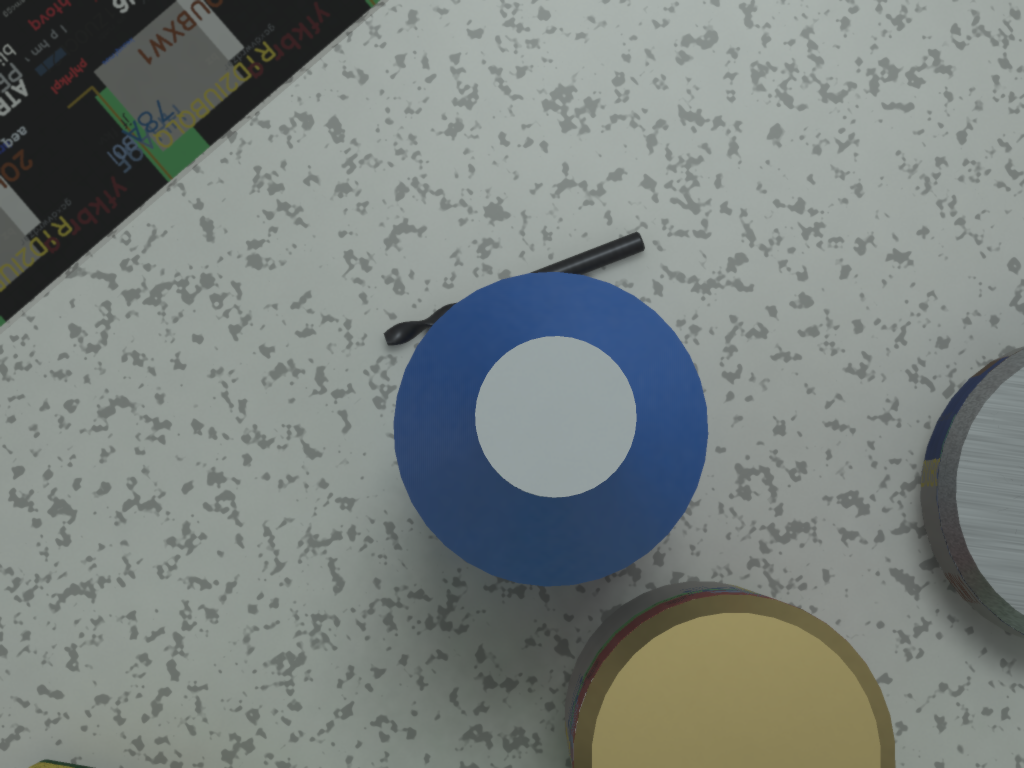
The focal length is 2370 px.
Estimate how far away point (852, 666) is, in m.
0.541
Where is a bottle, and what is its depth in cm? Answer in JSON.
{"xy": [550, 429], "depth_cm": 43.9}
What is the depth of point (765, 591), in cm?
65.1
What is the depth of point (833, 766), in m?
0.539
